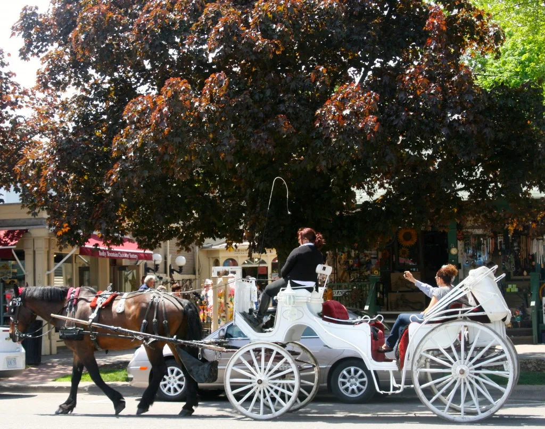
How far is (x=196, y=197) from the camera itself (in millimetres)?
14281

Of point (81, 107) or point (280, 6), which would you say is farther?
point (81, 107)

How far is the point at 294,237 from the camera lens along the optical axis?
45.5ft

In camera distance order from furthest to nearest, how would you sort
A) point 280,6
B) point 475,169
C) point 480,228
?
point 480,228 > point 475,169 > point 280,6

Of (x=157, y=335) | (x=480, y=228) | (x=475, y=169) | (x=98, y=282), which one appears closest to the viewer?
(x=157, y=335)

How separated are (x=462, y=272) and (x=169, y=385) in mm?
10434

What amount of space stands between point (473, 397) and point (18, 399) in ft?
27.4

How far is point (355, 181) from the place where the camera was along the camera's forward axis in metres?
12.3

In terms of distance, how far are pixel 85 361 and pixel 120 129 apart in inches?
205

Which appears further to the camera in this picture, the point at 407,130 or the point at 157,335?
the point at 407,130

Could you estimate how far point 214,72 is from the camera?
42.7 feet

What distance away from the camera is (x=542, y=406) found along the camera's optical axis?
977 centimetres

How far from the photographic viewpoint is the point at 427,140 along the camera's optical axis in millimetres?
11586

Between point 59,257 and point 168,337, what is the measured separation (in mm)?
11622

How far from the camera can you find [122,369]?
15.1 metres

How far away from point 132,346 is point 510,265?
12.2 metres

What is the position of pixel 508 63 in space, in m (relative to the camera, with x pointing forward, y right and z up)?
(20.42, 7.17, 4.60)

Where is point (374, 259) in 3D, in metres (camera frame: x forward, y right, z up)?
(19.27, 2.93, -1.29)

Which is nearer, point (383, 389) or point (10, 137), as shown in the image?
point (383, 389)

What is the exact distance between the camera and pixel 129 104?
11.8 meters

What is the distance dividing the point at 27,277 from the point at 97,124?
648 cm

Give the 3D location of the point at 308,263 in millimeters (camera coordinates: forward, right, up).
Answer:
(9008, 481, -659)

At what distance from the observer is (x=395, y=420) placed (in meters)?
8.56
